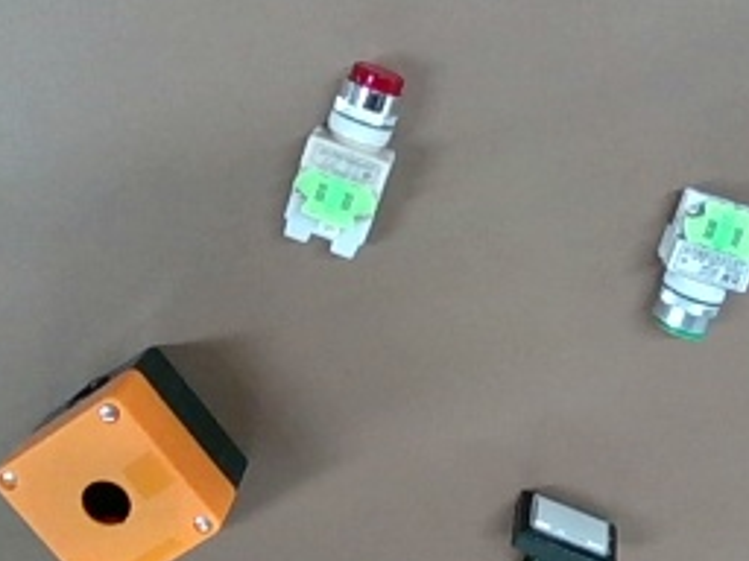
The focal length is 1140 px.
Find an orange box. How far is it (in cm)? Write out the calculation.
Position in the image: (124, 483)
Edges: (51, 548), (207, 410)
Span in the image = sqrt((207 - 51)**2 + (548 - 410)**2) = 208 px
Physical span ~ 9.0 cm
Distance = focal length * physical span / span in the image = 1140 * 9.0 / 208 = 49.3 cm
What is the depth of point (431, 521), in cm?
56.1
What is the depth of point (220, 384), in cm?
54.2
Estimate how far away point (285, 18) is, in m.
0.492
